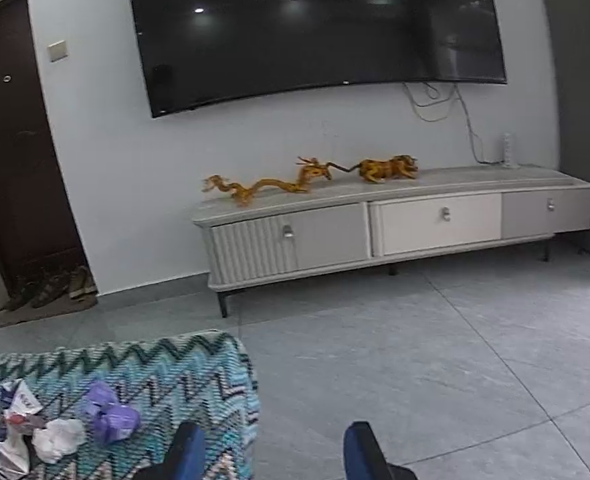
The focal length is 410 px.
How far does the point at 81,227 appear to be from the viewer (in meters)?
1.693

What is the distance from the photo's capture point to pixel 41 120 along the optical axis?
80.80 inches

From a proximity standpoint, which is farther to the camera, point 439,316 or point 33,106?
point 33,106

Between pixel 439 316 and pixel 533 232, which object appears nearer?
pixel 439 316

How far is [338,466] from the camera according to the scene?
81.3 cm

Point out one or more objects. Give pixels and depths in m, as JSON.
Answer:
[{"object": "grey tiled floor", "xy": [481, 343], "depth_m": 1.188}]

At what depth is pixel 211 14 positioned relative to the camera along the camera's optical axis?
1431 millimetres

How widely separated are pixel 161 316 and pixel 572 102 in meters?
2.217

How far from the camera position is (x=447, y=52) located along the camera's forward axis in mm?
1583

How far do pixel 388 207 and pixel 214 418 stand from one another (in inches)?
50.07

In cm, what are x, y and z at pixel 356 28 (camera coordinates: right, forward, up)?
(25.6, 152.6, 88.4)

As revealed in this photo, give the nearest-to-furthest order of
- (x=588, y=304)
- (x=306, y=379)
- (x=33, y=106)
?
(x=306, y=379)
(x=588, y=304)
(x=33, y=106)

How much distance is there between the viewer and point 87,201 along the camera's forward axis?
65.27 inches

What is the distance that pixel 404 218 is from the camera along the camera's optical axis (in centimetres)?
155.1

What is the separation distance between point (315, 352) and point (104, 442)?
3.186 ft

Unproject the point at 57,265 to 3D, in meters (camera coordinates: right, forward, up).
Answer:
(-1.477, 2.272, -0.100)

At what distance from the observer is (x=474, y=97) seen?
1.708m

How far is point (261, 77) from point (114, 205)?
0.822m
